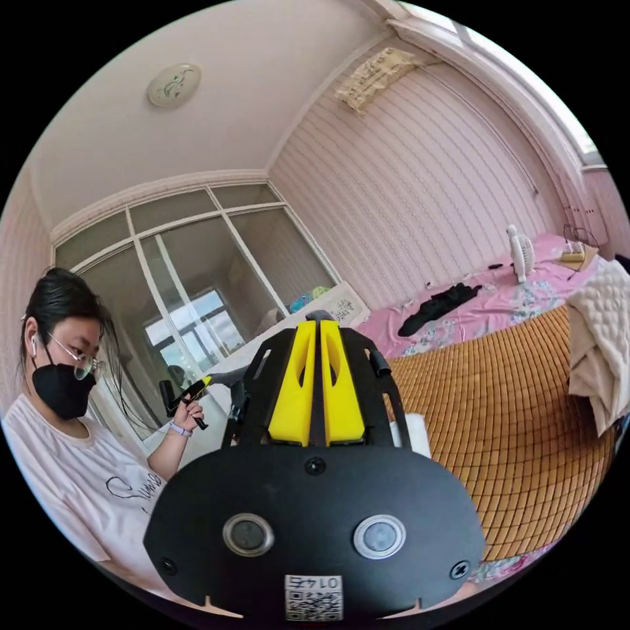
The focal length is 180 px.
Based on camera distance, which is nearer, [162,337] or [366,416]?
[366,416]

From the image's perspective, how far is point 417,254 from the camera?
5.805 feet

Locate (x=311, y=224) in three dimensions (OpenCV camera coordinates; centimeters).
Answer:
(-4.8, -135.5, 236.8)

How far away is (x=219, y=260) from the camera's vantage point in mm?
1731

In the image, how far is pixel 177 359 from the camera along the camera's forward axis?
4.310ft

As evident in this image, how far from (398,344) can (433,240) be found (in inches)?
49.13

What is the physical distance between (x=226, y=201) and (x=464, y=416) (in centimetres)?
285.5

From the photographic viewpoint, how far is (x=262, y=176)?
226.6cm

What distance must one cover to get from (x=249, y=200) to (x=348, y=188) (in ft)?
4.323

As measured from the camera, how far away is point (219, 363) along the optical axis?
4.567ft

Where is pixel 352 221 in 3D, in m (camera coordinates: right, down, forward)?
(0.457, -1.216, 2.032)

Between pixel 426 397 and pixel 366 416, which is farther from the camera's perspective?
pixel 426 397

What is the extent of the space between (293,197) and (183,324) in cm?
220.5

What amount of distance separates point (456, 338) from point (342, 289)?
1.687 m

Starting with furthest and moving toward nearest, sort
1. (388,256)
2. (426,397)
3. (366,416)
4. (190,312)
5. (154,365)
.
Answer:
(388,256)
(190,312)
(154,365)
(426,397)
(366,416)

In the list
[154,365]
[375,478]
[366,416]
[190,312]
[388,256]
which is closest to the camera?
[375,478]

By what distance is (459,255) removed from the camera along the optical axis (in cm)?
148.4

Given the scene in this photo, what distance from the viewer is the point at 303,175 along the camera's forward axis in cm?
203.7

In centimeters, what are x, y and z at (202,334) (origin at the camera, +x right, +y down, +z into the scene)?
(-99.7, 11.8, 145.2)

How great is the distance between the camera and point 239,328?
5.535ft

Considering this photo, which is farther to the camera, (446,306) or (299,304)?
(299,304)

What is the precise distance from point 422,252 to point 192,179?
2.840 meters

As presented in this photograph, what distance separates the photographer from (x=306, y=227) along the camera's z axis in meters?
2.439
